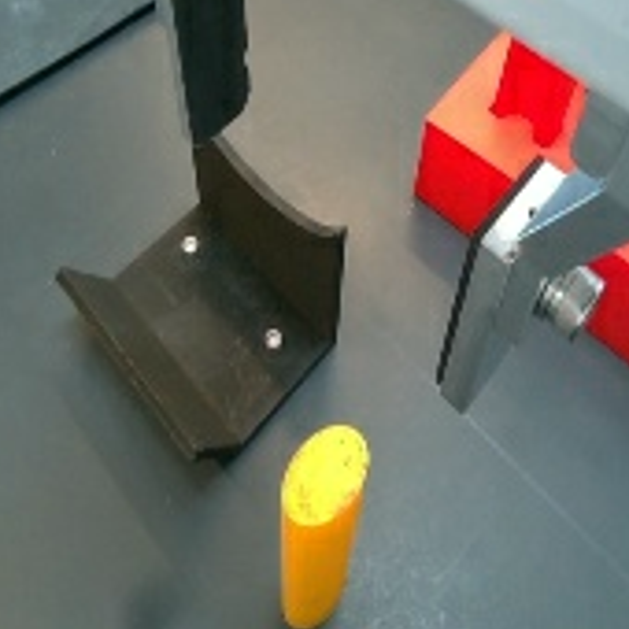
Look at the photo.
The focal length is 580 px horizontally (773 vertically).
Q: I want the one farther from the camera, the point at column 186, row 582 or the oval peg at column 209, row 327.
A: oval peg at column 209, row 327
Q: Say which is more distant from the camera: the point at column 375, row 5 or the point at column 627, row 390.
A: point at column 375, row 5
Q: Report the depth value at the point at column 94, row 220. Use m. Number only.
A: 0.384
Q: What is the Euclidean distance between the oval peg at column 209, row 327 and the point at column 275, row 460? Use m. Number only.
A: 0.073
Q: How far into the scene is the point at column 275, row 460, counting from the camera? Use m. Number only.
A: 0.310
